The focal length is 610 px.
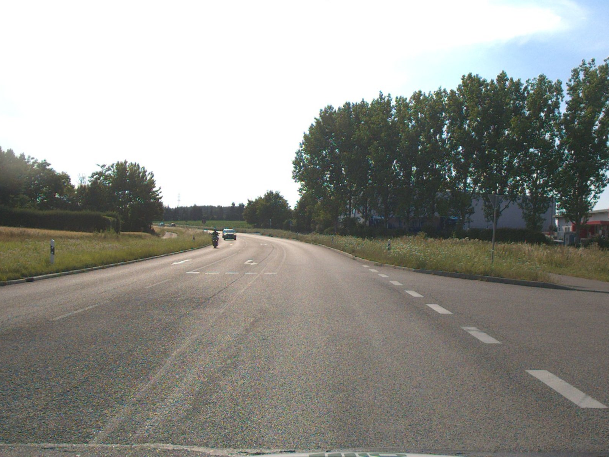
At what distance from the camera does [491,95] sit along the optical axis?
68.7 meters

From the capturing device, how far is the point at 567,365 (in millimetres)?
7175

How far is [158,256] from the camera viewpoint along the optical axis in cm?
3523

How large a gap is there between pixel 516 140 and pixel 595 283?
53122mm

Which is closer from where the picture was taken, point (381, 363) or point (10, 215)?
point (381, 363)

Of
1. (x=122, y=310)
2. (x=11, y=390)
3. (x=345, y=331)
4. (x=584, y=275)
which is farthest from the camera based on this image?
(x=584, y=275)

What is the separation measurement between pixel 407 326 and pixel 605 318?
13.1 ft

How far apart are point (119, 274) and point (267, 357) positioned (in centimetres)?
1605

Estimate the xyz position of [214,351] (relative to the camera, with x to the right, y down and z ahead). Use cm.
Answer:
(-115, 152, 799)

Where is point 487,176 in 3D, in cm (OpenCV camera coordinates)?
(2028, -546, 6752)

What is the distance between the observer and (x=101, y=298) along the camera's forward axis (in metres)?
14.1

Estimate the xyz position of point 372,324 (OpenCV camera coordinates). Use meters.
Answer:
(1.14, 1.52, 10.25)

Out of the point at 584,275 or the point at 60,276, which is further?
the point at 584,275

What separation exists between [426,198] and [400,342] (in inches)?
2702

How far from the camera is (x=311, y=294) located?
49.3 feet

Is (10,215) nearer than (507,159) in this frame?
Yes

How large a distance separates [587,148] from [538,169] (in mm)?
5540

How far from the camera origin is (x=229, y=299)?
45.5 ft

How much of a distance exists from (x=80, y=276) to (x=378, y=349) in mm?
15765

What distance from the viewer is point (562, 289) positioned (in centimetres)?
1701

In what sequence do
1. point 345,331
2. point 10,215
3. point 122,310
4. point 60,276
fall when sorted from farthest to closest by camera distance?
point 10,215 > point 60,276 > point 122,310 > point 345,331

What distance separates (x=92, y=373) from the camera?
6729mm

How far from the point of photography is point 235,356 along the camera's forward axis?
7.64 m
